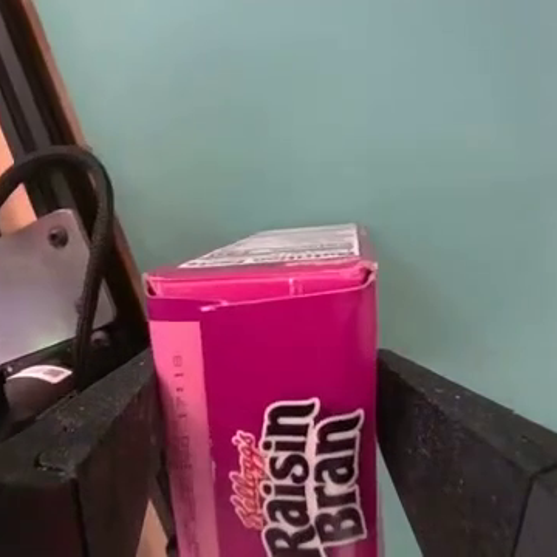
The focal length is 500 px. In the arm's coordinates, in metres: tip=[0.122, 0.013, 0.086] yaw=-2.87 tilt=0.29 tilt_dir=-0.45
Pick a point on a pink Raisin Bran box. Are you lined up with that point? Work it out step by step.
Pink Raisin Bran box: at (265, 308)
Spot straight below the gripper: (268, 370)
Gap right in the picture ≈ 0.003 m
Gap up in the picture ≈ 0.019 m
Picture right, in the arm's axes = (cos(yaw), sin(yaw)) = (cos(-2.87), sin(-2.87)) = (-0.963, -0.268)
Picture up, in the arm's axes = (-sin(yaw), cos(yaw)) = (0.268, -0.963)
Move = gap right × picture right + gap up × picture up = 0.003 × (-0.963, -0.268) + 0.019 × (0.268, -0.963) = (0.002, -0.019) m
Target = tip + move = (0.122, 0.013) + (0.002, -0.019) = (0.124, -0.006) m
Length of the move = √(0.002² + (-0.019)²) = 0.019 m
Lined up (within 0.02 m)? 0.019 < 0.02, so yes
